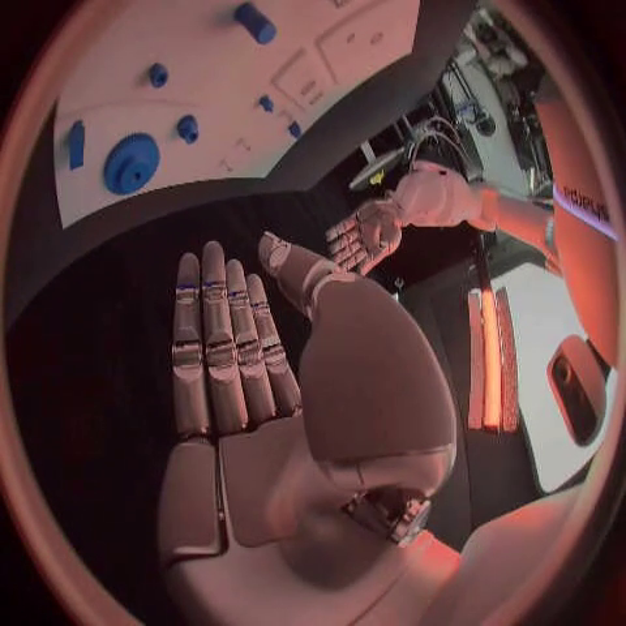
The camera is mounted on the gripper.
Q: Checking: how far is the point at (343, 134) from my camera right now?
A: about 39.0 cm
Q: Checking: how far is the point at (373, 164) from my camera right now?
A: about 132.9 cm
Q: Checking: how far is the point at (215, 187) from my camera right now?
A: about 25.7 cm
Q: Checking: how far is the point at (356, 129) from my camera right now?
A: about 39.3 cm
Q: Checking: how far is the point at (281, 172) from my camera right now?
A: about 39.1 cm
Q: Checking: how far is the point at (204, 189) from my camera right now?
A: about 23.7 cm
